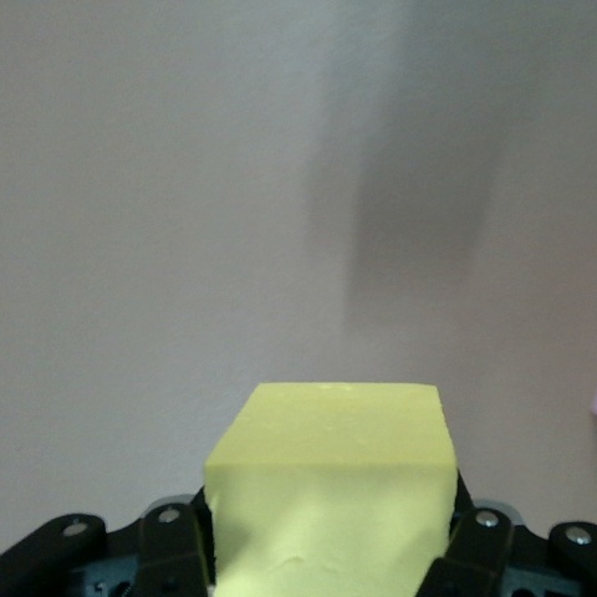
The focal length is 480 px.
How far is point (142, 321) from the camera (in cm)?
29.0
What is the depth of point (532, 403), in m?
0.311
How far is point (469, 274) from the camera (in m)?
0.294
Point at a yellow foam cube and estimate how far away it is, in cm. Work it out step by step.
Pixel: (331, 478)
Edges: (205, 490), (454, 490)
Size in the image = 454 − 205 = 249 px
Real size ≈ 6.0 cm
Depth = focal length × real size / size in the image = 480 × 6.0 / 249 = 11.6 cm
